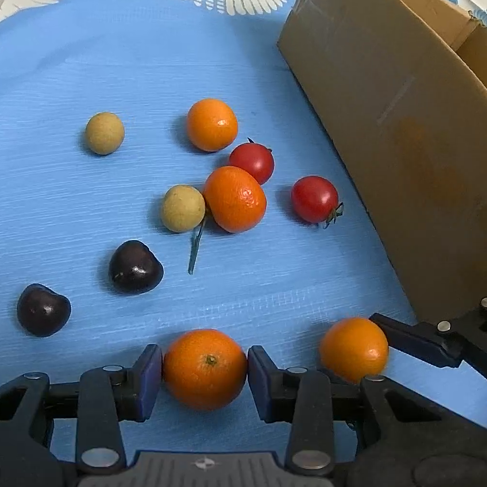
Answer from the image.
For the yellow-green round fruit at <184, 202>, the width is 2.4 centimeters.
From the yellow-green round fruit at <184, 202> to the cardboard box at <481, 191> it is 17.1 centimeters.
